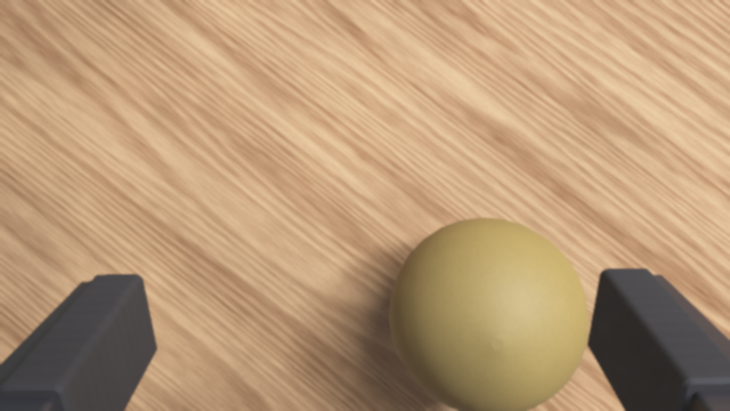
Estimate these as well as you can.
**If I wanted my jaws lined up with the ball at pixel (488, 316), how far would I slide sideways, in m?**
0.029 m right.

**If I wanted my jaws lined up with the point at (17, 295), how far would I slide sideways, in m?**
0.134 m left.

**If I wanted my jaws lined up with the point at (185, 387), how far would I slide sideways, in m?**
0.068 m left.

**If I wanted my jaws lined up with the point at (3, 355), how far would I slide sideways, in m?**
0.140 m left.

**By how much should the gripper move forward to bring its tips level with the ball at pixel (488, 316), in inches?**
~1.5 in.

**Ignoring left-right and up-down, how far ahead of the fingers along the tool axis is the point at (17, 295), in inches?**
~4.0 in.

